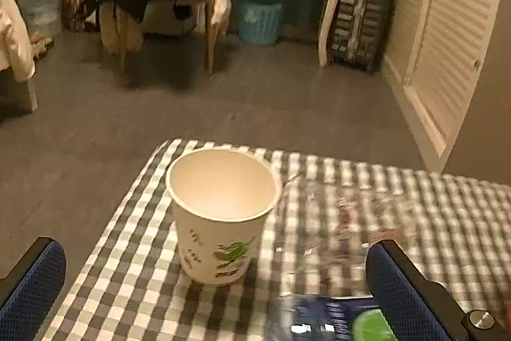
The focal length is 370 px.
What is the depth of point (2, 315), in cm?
6.7
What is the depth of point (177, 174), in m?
0.236
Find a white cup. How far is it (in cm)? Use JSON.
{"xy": [223, 193], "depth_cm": 24.7}
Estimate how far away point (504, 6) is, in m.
0.773
